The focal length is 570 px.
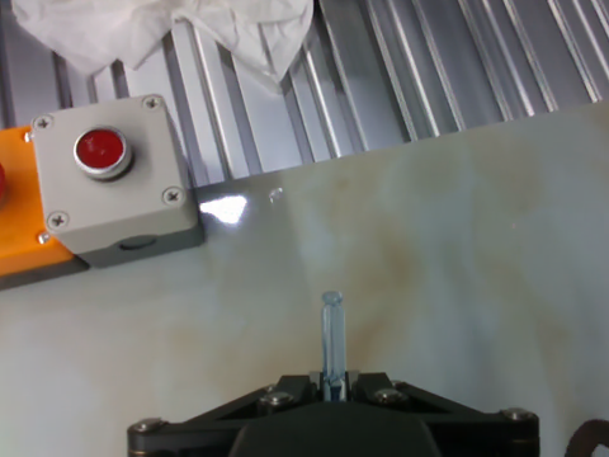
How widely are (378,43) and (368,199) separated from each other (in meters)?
0.135

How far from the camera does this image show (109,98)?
0.432 metres

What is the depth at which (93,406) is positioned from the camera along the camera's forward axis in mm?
367

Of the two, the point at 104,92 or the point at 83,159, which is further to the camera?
the point at 104,92

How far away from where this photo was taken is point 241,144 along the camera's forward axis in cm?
42.6

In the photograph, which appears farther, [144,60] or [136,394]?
[144,60]

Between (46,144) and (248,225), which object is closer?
(46,144)

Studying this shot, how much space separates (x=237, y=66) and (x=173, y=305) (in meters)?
0.188

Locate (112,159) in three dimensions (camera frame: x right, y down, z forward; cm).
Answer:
(-10.2, -3.7, 31.4)

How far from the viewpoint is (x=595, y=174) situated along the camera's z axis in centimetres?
43.0

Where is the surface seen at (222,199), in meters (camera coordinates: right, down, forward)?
(-0.058, -0.020, 0.411)

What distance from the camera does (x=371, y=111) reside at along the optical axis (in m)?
0.440

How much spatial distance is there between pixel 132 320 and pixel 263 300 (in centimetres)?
8.5

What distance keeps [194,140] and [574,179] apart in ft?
0.944

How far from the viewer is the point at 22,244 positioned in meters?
0.330

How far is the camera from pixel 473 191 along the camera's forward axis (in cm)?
42.1

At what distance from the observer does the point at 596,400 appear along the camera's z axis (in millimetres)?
380
